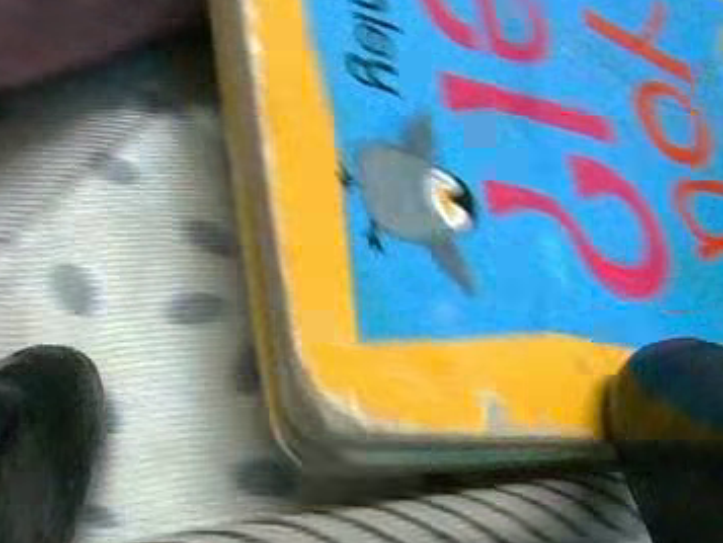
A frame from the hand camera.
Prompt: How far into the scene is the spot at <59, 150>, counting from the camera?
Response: 0.123 m

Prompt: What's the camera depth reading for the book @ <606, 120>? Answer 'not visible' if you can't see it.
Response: 0.139 m

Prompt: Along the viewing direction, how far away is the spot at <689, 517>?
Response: 0.083 m

